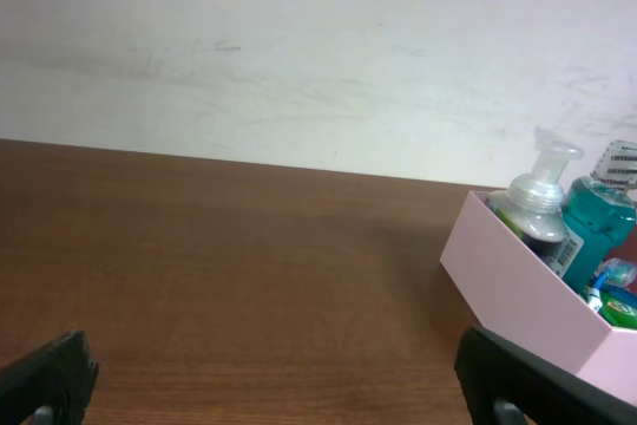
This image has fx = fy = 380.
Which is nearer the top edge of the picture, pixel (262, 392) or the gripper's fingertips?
the gripper's fingertips
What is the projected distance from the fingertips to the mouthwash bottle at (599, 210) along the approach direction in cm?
21 centimetres
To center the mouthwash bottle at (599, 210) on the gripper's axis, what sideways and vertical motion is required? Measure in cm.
right: 27 centimetres, then down: 6 centimetres
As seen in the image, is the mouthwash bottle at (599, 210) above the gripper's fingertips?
yes
